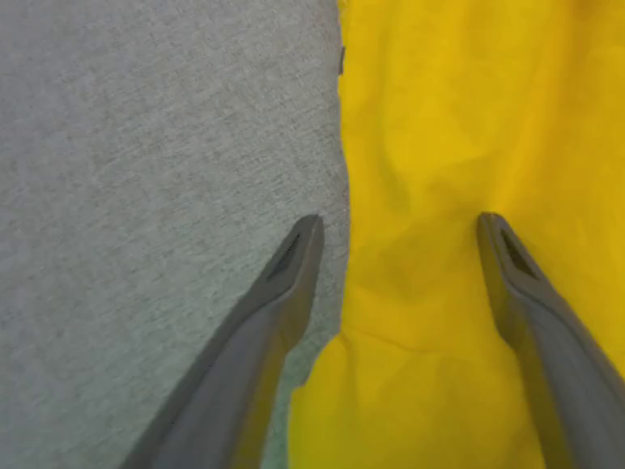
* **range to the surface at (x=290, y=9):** 12.9 centimeters
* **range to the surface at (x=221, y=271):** 11.3 centimeters
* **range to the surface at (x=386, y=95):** 10.5 centimeters
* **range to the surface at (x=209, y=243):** 11.5 centimeters
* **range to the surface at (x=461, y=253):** 9.9 centimeters
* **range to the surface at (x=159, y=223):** 12.0 centimeters
